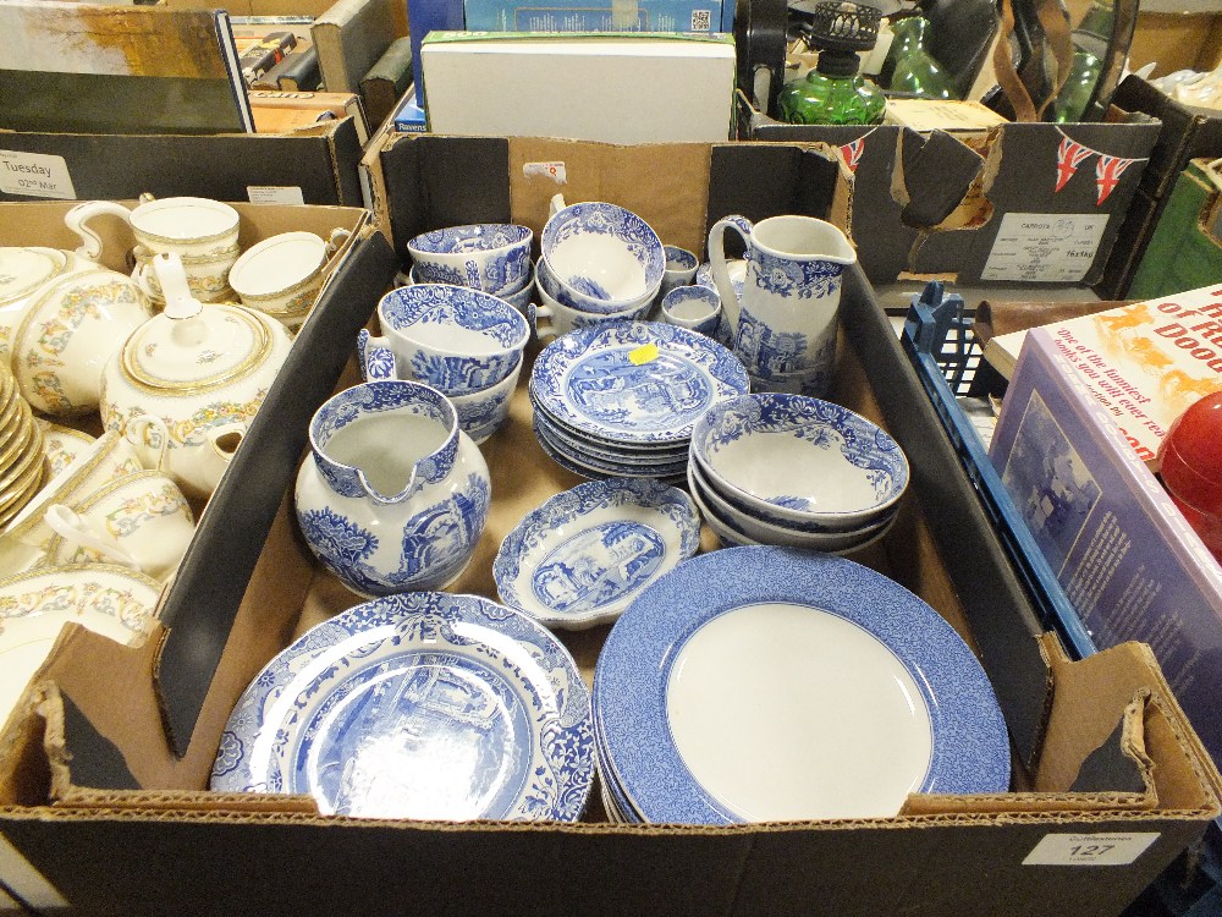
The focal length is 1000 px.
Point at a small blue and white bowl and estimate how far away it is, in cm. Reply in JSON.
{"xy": [799, 461], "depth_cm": 77.7}
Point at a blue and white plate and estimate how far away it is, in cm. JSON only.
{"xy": [788, 693], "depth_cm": 63.8}
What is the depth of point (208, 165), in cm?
97.0
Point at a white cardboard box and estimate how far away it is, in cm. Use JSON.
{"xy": [579, 86], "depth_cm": 99.4}
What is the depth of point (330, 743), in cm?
63.9
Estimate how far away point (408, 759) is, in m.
0.638
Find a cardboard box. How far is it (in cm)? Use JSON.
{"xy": [983, 195], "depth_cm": 104.1}
